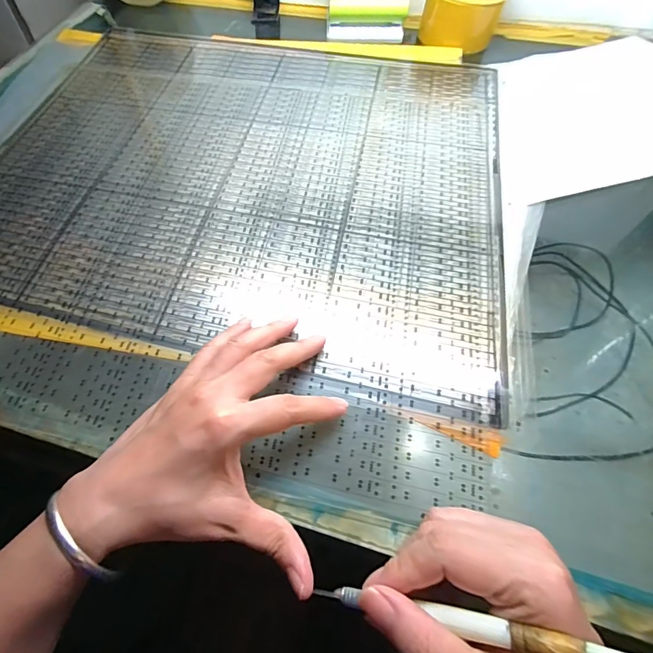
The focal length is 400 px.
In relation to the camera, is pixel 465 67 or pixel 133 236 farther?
pixel 465 67

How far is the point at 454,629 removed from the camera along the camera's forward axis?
0.195 metres

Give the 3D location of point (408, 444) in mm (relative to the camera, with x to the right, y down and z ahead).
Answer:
(49, 73, 270)

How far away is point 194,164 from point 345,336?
236 millimetres

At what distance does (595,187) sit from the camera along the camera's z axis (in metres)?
0.401

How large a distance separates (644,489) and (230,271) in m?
0.448

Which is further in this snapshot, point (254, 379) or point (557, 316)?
point (557, 316)

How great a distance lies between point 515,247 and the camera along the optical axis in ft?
1.169

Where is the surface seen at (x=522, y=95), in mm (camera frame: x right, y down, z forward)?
(216, -262, 465)

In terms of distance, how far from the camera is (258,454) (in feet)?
0.855

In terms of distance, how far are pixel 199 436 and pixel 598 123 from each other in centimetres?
50.0

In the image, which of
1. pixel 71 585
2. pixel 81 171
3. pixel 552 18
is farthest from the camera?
pixel 552 18

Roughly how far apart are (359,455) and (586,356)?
0.382 m

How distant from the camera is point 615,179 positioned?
40.6cm

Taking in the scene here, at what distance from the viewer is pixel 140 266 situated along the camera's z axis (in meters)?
0.316

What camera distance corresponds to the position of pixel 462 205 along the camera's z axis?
1.229ft

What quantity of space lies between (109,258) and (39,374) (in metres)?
0.106

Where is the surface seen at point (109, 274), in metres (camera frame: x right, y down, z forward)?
(-0.182, -0.044, 0.311)

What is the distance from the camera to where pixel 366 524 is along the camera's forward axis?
10.07 inches

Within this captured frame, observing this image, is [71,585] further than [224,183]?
No

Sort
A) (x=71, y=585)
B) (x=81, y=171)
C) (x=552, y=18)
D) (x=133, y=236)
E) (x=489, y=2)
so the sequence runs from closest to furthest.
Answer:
(x=71, y=585) → (x=133, y=236) → (x=81, y=171) → (x=489, y=2) → (x=552, y=18)

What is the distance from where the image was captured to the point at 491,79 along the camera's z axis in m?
0.476

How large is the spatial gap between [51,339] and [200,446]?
16.7 centimetres
